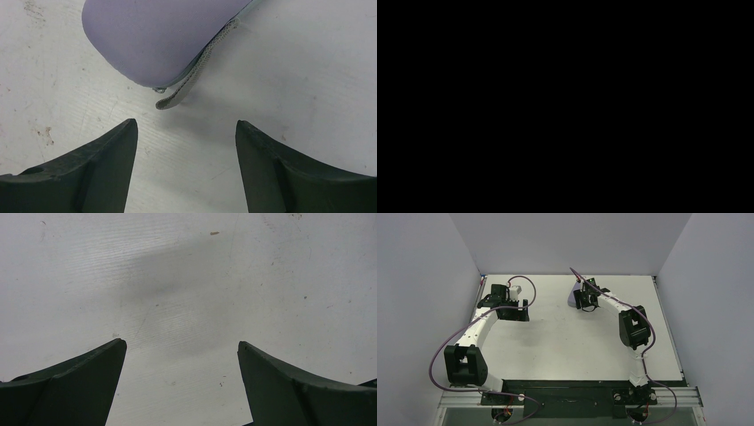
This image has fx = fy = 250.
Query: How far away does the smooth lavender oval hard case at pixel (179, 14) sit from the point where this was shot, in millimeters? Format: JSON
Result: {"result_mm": 121}
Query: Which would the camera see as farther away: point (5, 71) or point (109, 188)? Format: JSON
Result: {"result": "point (5, 71)"}
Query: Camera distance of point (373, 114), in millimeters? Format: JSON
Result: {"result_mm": 176}
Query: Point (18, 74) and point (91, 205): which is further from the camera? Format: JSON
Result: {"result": "point (18, 74)"}
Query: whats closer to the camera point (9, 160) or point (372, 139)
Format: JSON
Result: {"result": "point (372, 139)"}
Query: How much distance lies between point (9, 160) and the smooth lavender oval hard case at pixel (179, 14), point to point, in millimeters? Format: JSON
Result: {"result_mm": 193}
